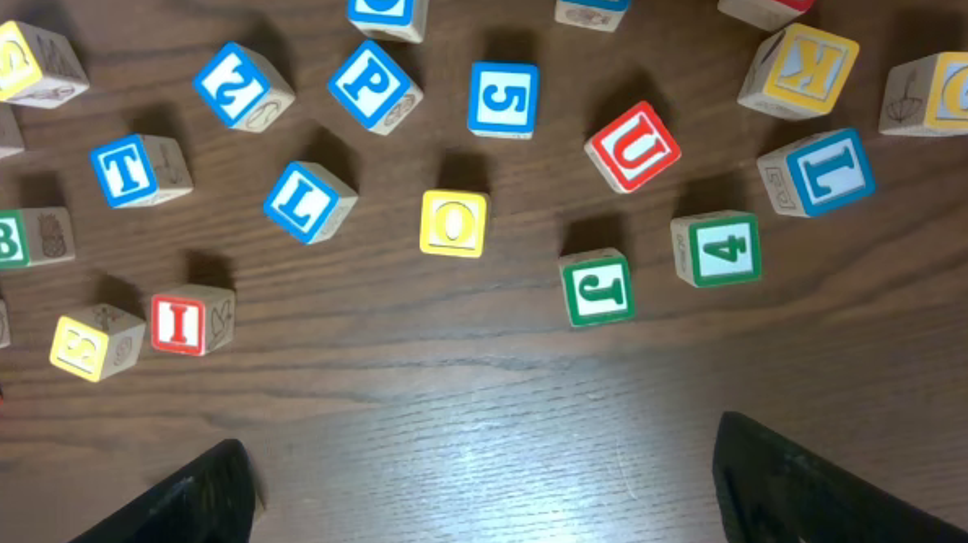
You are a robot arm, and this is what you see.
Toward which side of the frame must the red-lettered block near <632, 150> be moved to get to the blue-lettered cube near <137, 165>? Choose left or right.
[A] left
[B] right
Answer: A
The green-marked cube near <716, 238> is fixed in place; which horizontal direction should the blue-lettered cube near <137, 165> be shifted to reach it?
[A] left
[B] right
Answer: B
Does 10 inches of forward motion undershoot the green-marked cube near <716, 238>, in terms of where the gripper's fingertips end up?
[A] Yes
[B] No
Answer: B
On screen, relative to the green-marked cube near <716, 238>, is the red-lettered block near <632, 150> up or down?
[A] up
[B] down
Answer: A
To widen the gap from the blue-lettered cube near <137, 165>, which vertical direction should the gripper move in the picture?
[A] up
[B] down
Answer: B
